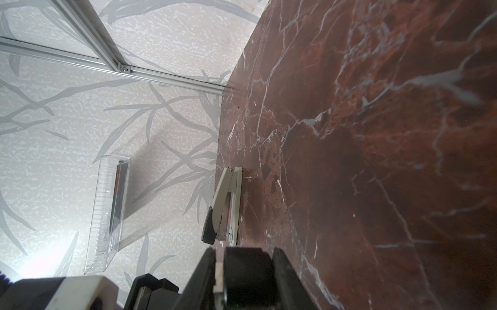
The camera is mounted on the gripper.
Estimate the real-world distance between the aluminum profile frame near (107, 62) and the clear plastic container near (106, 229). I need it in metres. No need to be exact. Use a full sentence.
The distance of the aluminum profile frame near (107, 62) from the clear plastic container near (106, 229) is about 0.51 meters.
